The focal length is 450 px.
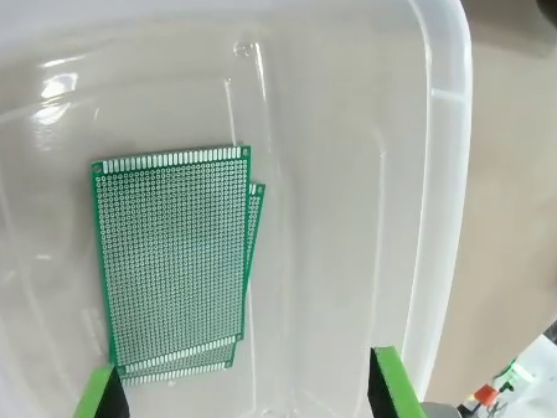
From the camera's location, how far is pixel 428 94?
0.163 metres

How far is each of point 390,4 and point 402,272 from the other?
0.116 metres

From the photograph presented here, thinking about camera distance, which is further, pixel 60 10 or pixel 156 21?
pixel 156 21

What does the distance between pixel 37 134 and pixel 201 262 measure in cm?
10.7

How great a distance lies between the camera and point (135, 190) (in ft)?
0.661

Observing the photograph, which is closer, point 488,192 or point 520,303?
point 488,192

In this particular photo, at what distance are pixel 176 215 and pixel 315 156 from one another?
8.0cm

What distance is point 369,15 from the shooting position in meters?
0.166

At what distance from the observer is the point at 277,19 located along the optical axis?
214mm

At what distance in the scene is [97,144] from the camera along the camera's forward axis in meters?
0.185

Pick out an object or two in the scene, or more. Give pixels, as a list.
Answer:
- clear box [450, 182]

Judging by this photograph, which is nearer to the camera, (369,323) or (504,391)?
(369,323)

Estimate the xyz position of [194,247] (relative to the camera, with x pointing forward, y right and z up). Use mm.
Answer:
(229, -43, -20)

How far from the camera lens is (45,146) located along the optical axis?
0.565ft

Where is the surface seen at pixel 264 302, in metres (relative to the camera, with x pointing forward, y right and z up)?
(0.270, -0.008, -0.057)

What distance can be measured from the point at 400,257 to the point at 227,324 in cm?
11.3

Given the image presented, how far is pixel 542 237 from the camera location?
0.492m

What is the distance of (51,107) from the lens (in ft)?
0.553
